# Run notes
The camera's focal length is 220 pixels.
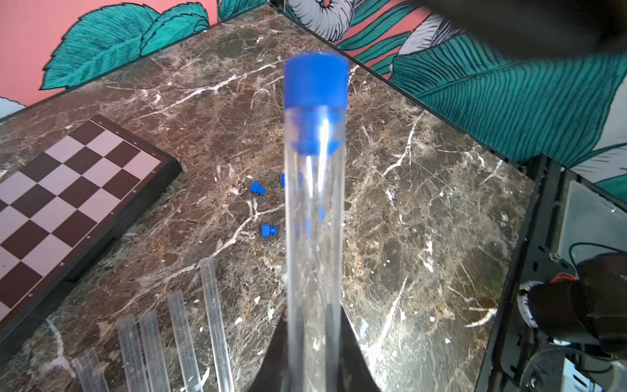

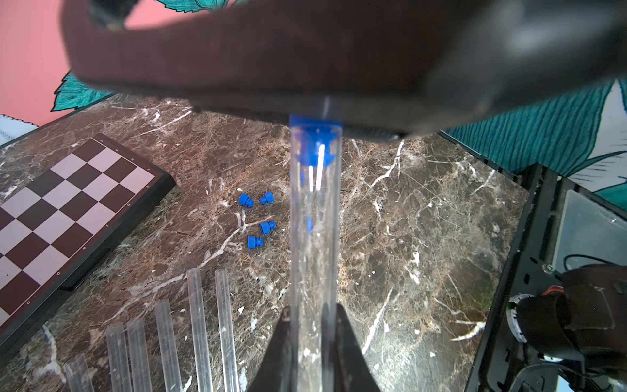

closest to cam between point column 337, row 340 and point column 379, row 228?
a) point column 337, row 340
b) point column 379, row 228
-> a) point column 337, row 340
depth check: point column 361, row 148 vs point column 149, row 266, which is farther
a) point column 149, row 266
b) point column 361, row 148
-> b) point column 361, row 148
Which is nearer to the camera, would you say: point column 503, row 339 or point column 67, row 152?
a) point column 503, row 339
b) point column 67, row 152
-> a) point column 503, row 339
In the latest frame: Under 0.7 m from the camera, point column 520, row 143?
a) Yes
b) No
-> a) Yes
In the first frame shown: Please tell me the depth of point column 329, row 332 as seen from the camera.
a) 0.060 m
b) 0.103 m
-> a) 0.060 m
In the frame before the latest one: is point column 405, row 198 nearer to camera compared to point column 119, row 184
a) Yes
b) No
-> b) No
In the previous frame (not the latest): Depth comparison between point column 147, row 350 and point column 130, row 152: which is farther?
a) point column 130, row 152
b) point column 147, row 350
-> a) point column 130, row 152
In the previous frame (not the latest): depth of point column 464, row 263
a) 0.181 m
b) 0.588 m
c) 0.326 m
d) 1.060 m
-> c) 0.326 m
